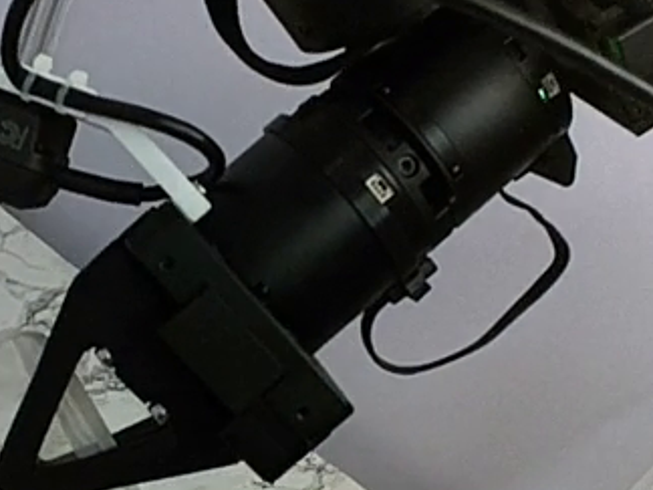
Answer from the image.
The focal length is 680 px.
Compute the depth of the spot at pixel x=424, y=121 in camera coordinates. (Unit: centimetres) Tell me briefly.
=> Close to 16.9 centimeters.
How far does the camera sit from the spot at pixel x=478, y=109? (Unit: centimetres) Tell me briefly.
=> Maybe 17.2 centimeters.
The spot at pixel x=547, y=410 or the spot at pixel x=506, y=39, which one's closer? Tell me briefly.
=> It's the spot at pixel x=506, y=39.
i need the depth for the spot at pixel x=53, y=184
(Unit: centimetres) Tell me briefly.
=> That's 17.2 centimeters.
